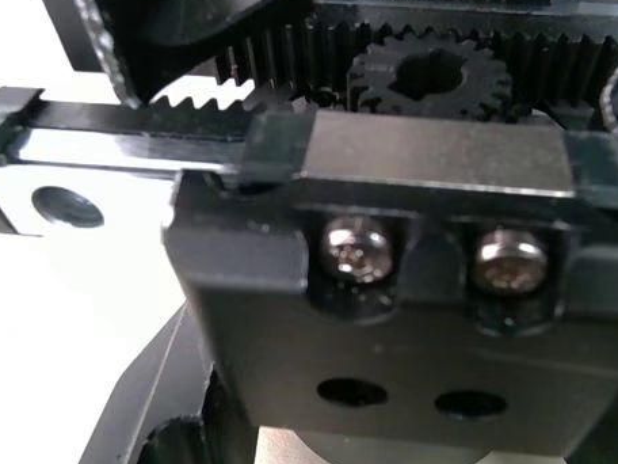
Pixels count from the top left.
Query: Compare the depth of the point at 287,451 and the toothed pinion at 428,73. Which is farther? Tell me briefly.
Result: the point at 287,451
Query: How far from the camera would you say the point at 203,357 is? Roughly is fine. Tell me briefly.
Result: 7 centimeters.
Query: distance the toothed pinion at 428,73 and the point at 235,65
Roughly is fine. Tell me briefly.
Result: That's roughly 3 centimeters.
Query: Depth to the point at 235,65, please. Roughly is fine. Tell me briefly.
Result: That's 7 centimeters.
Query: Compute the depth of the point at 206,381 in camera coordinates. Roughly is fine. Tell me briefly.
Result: The depth is 7 centimeters.
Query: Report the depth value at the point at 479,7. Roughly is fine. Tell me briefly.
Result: 7 centimeters or so.
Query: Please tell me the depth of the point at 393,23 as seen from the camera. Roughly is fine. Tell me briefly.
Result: The depth is 7 centimeters.
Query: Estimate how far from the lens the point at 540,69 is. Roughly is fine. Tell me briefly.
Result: Roughly 7 centimeters from the viewpoint.
